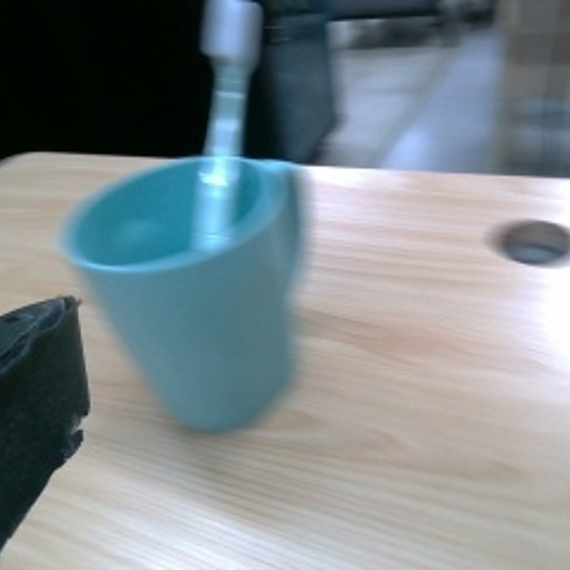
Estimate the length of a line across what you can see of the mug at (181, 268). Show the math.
Real size ~ 12.1 cm
Edges: (181, 160), (181, 423)
Size in the image = 423 - 160 = 263 px
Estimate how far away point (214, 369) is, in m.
0.209
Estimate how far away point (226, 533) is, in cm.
19.8
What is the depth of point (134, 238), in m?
0.236
